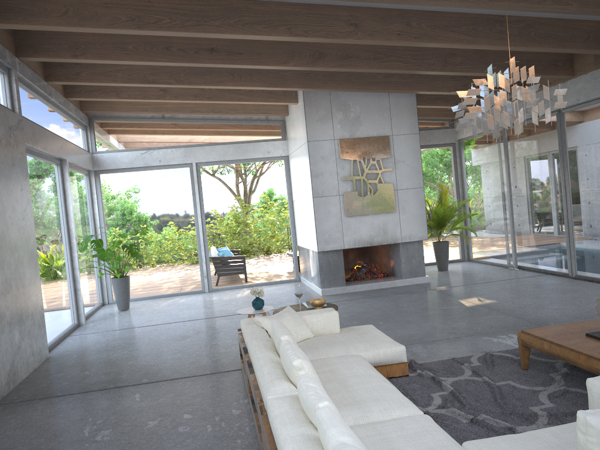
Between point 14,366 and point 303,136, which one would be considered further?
point 303,136

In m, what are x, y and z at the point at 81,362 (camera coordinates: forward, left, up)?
(6.09, 2.57, -1.61)

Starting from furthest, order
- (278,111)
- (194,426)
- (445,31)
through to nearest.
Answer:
(278,111) > (445,31) > (194,426)

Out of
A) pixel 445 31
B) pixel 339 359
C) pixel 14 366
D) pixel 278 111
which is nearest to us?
pixel 339 359

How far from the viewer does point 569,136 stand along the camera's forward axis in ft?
27.2

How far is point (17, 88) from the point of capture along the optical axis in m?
6.36

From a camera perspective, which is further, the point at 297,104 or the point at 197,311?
the point at 297,104

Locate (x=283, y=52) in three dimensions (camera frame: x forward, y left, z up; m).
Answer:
(7.03, 0.23, 2.34)

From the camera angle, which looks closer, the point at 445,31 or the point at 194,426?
the point at 194,426

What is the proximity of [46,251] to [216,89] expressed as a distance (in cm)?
390

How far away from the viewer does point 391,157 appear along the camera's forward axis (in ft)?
30.2

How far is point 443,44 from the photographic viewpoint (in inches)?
245

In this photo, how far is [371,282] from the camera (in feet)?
30.4

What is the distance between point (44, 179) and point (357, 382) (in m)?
5.88

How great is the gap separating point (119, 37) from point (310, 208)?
4151mm

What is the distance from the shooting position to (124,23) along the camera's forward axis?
555cm

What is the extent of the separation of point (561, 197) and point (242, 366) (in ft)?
21.0

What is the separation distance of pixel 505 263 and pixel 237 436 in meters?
8.04

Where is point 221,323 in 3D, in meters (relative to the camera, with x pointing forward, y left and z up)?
(7.51, 1.13, -1.43)

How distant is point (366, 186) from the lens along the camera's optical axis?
9.10 m

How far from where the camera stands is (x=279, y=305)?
8501mm

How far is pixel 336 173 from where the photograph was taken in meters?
9.03

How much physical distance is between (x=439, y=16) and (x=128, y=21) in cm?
356
